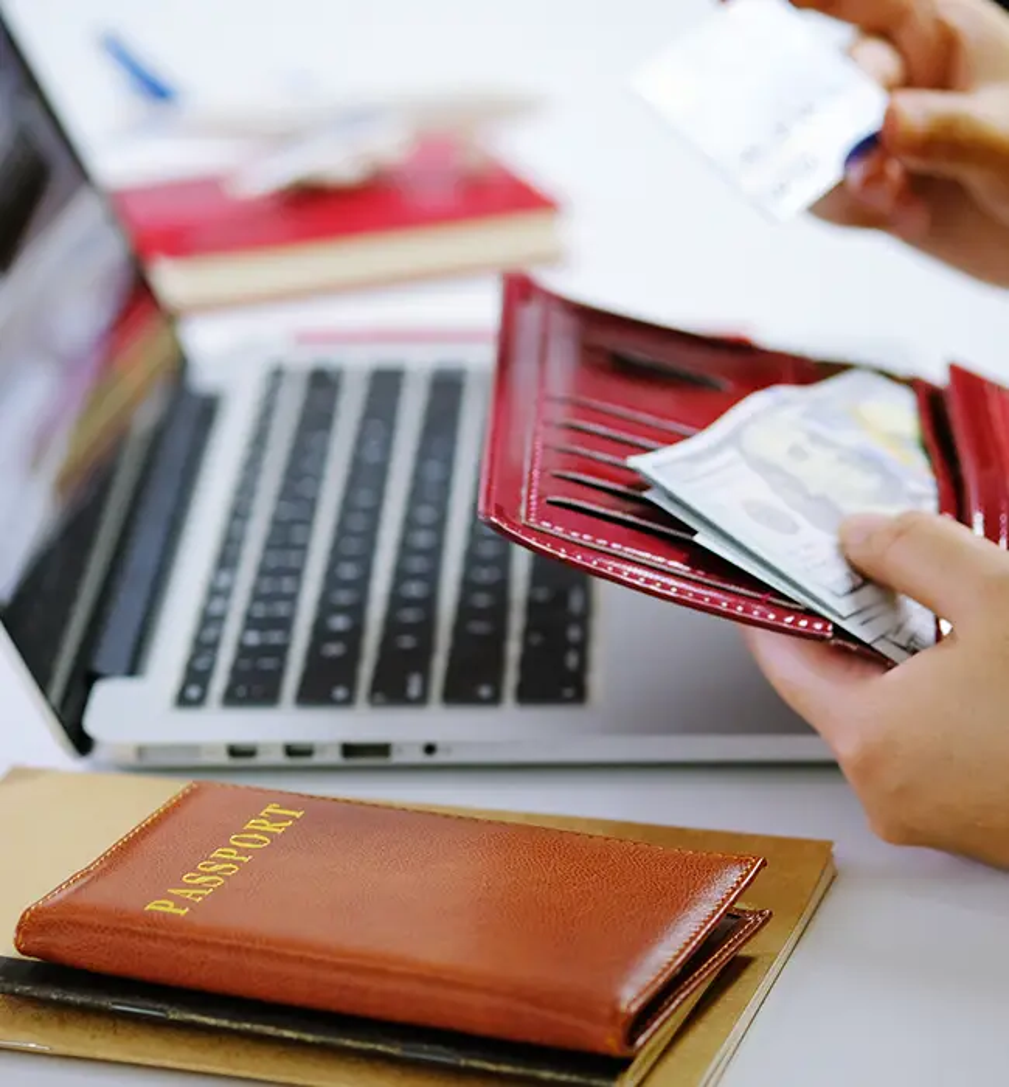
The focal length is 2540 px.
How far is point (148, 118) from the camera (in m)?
1.087
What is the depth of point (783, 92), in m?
0.710
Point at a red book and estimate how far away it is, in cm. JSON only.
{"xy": [336, 232], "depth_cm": 91.6}
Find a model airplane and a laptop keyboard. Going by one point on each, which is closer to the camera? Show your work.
Model airplane: pixel (312, 128), depth ≈ 99.7 cm
Laptop keyboard: pixel (379, 562), depth ≈ 70.1 cm
Depths: 70.1 < 99.7
Answer: laptop keyboard
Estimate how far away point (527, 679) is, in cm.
65.2
